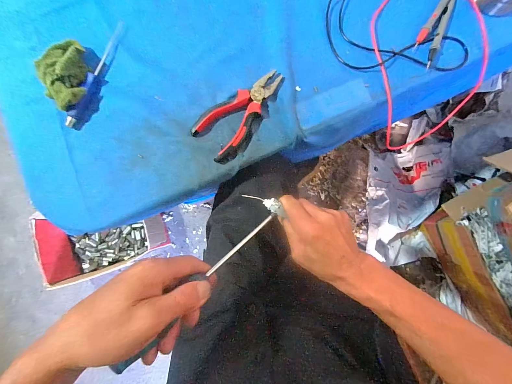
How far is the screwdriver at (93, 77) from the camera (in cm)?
39.2
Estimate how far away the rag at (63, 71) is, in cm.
38.2
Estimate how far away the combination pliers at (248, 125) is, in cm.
37.1
